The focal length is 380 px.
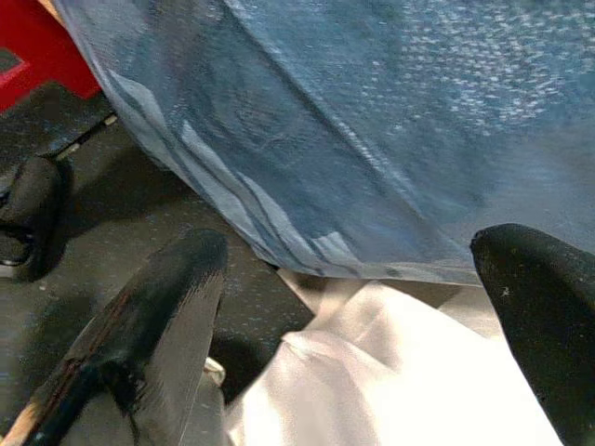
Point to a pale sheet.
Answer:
(390, 381)

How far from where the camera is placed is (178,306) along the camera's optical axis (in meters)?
0.065

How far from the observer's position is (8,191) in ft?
1.784

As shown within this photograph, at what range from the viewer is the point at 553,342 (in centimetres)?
7.0

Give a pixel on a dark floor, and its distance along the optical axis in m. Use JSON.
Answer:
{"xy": [122, 233], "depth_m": 0.571}

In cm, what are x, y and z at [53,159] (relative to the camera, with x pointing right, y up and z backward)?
(-36.5, 8.8, -55.9)

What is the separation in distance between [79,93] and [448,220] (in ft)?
1.832

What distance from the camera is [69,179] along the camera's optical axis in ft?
1.842

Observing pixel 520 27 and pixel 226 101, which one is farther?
pixel 226 101

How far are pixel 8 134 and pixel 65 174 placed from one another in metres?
0.094

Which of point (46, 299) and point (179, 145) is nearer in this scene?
point (179, 145)

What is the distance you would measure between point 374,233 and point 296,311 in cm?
45.0

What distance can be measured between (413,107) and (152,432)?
12.2cm

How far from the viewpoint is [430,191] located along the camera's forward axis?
157 millimetres

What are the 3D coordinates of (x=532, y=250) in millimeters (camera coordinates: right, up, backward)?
(48, -7, -77)

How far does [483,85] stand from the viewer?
0.116 metres

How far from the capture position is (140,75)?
251 millimetres

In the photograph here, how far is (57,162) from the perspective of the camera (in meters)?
0.560

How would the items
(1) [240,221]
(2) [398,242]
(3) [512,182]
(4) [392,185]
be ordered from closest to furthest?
(3) [512,182] < (4) [392,185] < (2) [398,242] < (1) [240,221]
